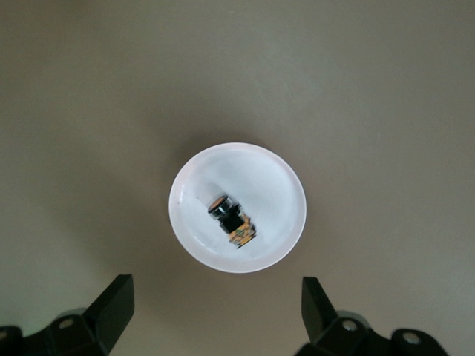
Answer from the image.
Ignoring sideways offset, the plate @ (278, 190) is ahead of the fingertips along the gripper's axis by 9 inches.
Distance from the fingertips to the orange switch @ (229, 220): 8 inches.
